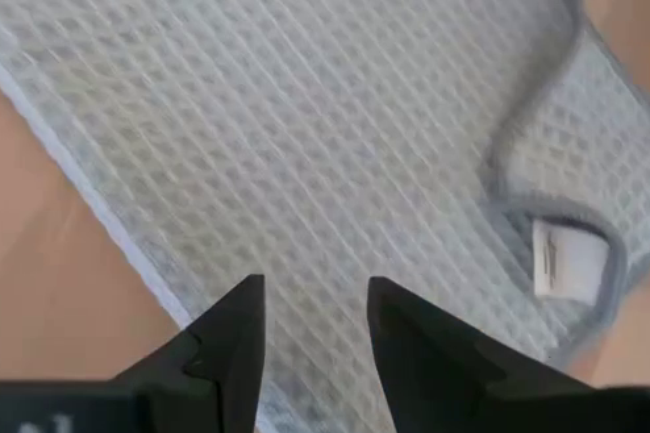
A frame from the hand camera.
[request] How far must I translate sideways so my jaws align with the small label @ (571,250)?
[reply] Right 9.3 centimeters.
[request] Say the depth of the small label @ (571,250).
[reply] 14.9 centimeters.
